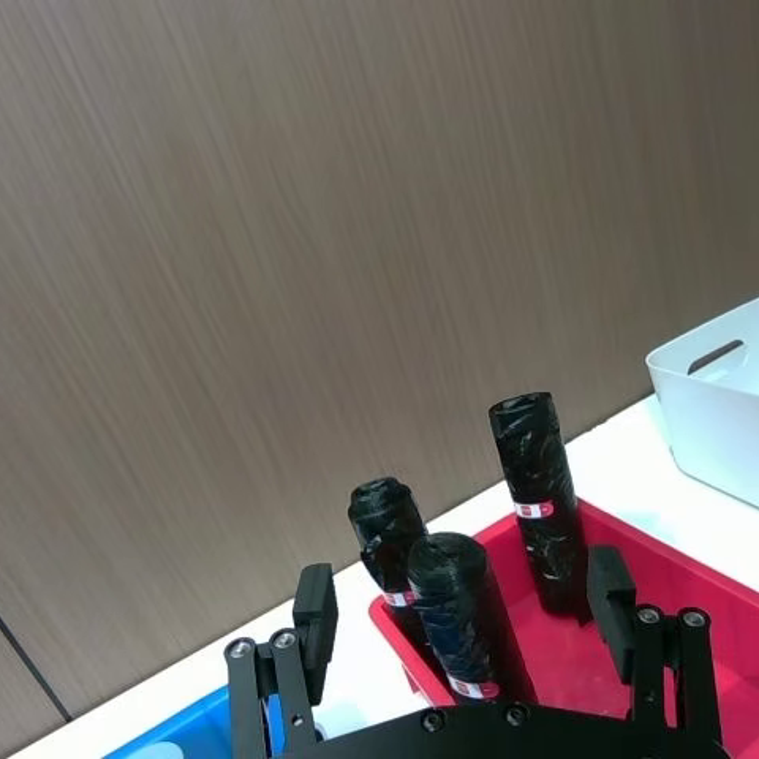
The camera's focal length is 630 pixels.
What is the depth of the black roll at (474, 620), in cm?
31.5
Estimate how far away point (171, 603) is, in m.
0.53
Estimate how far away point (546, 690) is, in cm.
40.4
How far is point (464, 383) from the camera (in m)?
0.62
